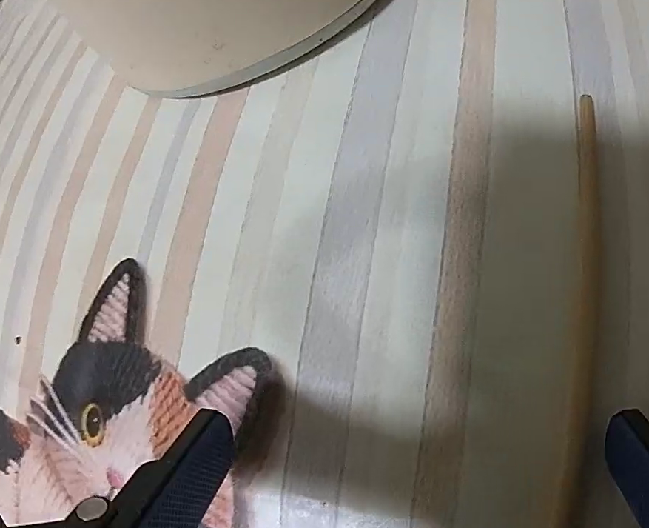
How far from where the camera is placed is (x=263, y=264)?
147 mm

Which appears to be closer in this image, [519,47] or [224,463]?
[224,463]

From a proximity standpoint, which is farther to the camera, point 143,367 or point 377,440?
point 143,367

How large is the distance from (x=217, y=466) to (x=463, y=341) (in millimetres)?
74

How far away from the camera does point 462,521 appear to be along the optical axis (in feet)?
0.34

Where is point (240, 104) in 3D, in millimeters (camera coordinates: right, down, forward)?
(-36, -64, 174)

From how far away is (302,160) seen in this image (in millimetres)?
155

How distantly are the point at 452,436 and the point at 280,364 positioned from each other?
0.181ft

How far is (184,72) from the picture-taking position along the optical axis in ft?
0.55

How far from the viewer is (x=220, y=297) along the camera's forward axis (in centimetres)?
14.9

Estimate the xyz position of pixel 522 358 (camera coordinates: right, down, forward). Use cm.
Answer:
(5.3, 2.6, 11.3)

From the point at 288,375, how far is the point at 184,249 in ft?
0.20

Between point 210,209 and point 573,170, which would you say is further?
point 210,209

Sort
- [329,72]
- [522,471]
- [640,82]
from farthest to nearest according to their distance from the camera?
[329,72]
[640,82]
[522,471]

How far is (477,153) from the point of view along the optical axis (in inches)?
5.33

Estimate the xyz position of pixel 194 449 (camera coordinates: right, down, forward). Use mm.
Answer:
(-31, 40, 93)

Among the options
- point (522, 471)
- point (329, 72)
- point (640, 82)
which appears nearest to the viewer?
point (522, 471)

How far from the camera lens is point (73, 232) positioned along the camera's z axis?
0.19 meters

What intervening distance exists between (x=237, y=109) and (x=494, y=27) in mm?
106

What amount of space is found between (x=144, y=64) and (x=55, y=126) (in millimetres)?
101

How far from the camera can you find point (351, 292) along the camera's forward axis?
0.14m

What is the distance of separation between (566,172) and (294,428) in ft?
0.38

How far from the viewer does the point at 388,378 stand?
0.406ft
